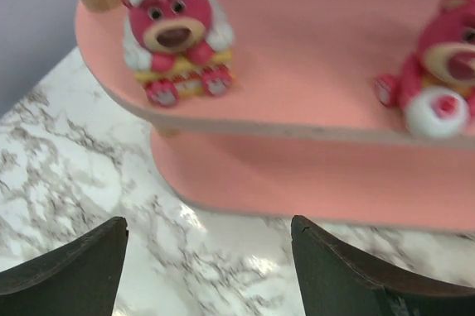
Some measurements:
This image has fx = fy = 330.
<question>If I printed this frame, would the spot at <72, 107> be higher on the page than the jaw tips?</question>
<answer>Yes.</answer>
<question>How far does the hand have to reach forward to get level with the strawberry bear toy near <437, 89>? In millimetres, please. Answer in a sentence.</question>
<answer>That'd be 32 millimetres.</answer>
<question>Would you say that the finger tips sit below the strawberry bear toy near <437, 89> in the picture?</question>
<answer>Yes.</answer>
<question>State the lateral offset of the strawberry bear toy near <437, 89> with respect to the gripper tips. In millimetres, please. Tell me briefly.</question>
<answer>95 millimetres to the right, more or less.</answer>
